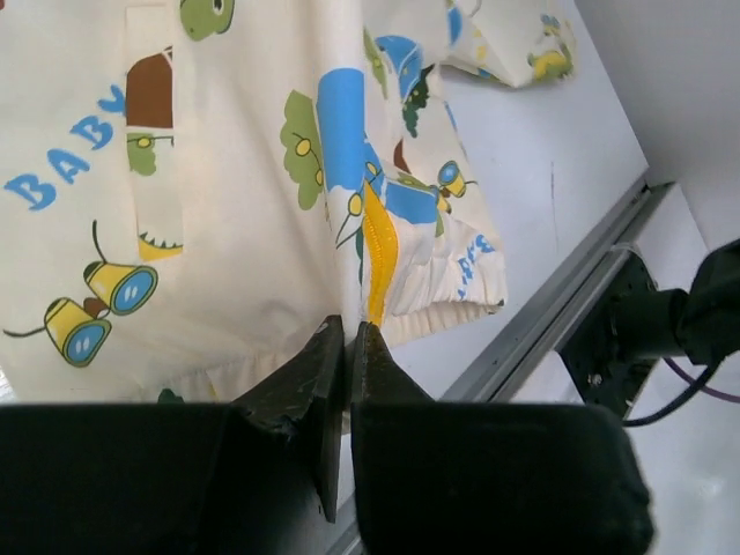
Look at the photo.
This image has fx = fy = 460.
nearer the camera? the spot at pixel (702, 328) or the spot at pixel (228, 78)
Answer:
In this photo, of the spot at pixel (702, 328) and the spot at pixel (228, 78), the one closer to the camera is the spot at pixel (228, 78).
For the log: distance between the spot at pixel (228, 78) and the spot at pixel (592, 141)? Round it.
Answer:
The spot at pixel (592, 141) lies at a distance from the spot at pixel (228, 78) of about 44 cm.
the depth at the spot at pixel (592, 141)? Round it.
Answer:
The spot at pixel (592, 141) has a depth from the camera of 51 cm.
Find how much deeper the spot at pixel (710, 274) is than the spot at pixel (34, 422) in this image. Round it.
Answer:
Subtracting the depth of the spot at pixel (34, 422) from that of the spot at pixel (710, 274) gives 34 cm.
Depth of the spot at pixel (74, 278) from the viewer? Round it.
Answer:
The depth at the spot at pixel (74, 278) is 19 cm.
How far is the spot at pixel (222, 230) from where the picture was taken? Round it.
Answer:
Seen from the camera, the spot at pixel (222, 230) lies at a depth of 20 cm.
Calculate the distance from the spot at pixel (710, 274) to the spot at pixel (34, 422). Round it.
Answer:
In the real scene, the spot at pixel (710, 274) and the spot at pixel (34, 422) are separated by 45 cm, point to point.
